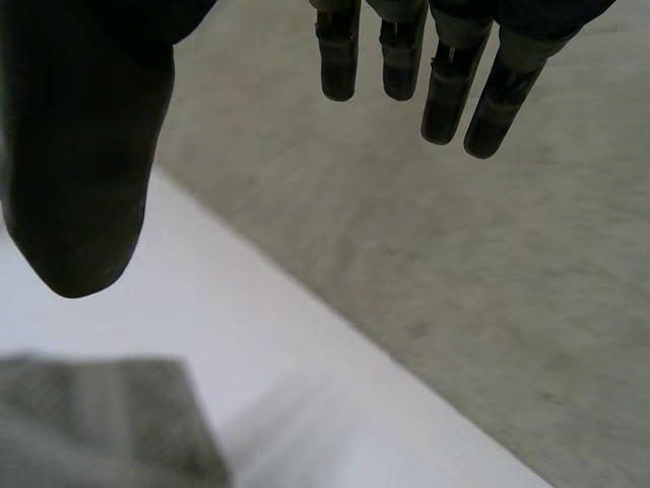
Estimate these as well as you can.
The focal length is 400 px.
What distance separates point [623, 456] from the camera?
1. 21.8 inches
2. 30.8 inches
1
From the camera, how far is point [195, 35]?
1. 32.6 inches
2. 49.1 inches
1
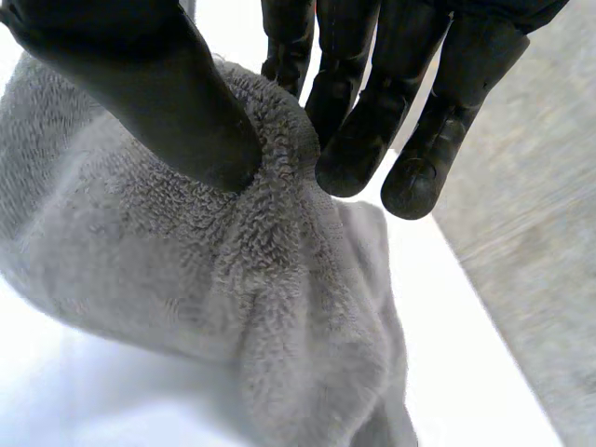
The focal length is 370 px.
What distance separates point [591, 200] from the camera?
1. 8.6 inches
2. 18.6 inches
2
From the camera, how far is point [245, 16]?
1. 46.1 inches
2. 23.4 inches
2
